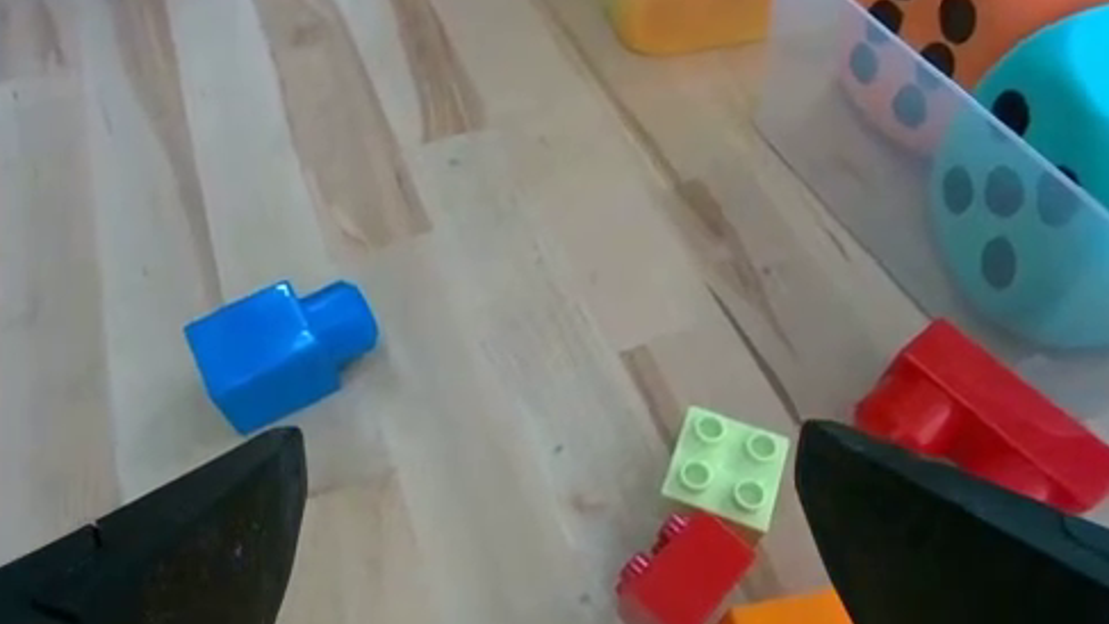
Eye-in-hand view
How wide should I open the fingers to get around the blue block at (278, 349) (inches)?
roughly 2.3 inches

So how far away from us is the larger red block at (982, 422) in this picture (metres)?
roughly 0.213 metres

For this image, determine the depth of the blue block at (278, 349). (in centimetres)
roughly 23.8 centimetres

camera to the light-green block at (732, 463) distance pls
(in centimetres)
roughly 22.1 centimetres

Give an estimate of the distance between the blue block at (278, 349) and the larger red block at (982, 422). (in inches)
roughly 8.4 inches

